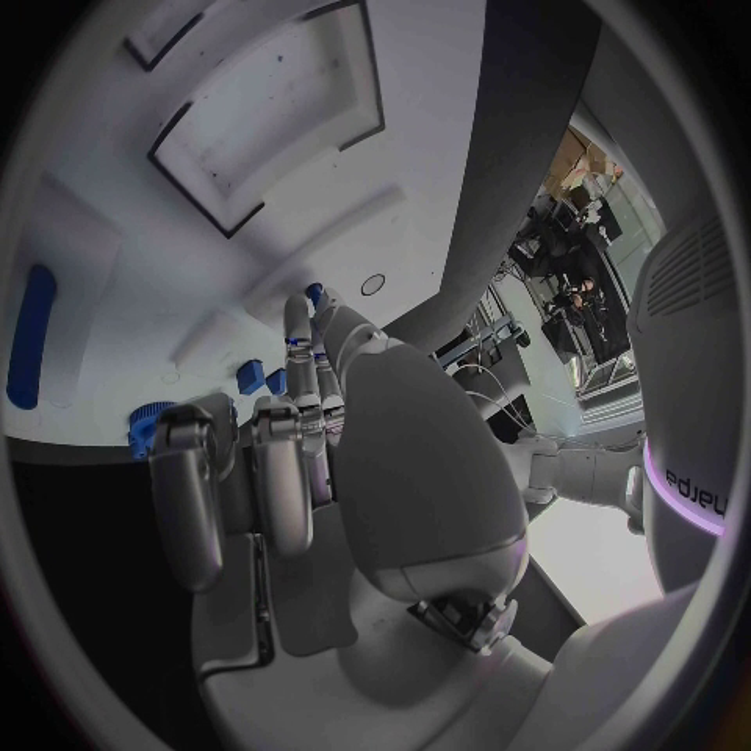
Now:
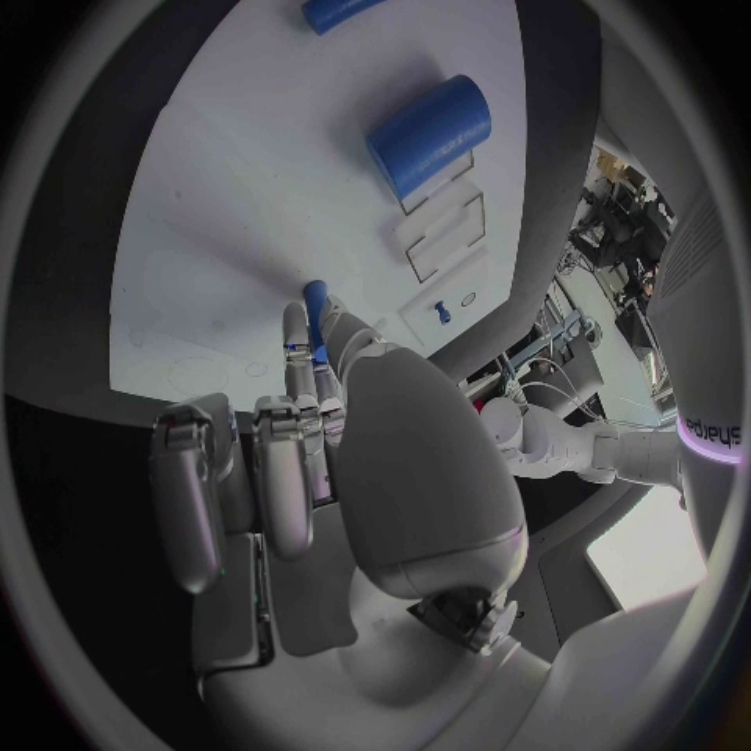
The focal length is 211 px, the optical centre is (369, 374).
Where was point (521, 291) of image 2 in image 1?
[456, 285]
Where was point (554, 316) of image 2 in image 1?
[484, 319]
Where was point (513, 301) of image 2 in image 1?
[446, 297]
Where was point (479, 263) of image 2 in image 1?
[389, 222]
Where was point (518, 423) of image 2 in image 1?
hidden
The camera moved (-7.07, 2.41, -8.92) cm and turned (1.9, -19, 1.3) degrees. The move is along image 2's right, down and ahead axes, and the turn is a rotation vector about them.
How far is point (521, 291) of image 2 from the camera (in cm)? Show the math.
Match in image 1: (456, 285)
Lens distortion: too large to triangulate
Estimated depth ≈ 31.4 cm
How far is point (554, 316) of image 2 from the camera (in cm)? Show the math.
Match in image 1: (484, 319)
Lens distortion: too large to triangulate
Estimated depth ≈ 129.1 cm
